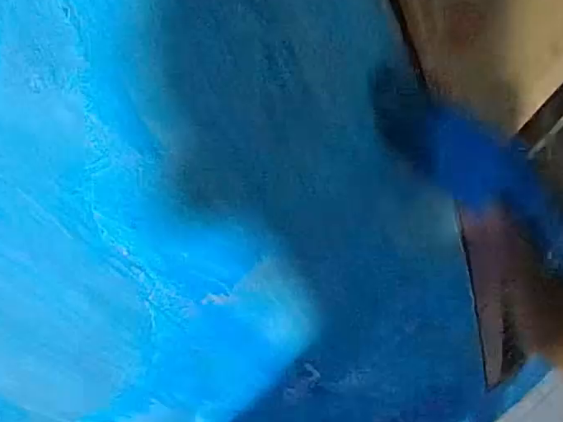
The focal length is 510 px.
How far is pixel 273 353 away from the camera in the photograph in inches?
18.89

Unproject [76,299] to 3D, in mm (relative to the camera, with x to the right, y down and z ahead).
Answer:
(-128, 58, 299)

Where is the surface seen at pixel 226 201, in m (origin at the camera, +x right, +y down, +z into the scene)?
(-0.034, -0.006, 0.311)

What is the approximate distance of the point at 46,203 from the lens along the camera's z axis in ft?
0.808

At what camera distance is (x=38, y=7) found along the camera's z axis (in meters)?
0.182

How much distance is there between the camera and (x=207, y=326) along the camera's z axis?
39.1cm

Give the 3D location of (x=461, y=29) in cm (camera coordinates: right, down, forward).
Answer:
(12.7, -12.1, 31.8)

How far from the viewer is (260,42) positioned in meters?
0.251

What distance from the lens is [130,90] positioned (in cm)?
23.2

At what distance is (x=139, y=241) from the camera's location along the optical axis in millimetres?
296

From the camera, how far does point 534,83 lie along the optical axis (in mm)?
408

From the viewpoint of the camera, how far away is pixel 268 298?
16.12 inches
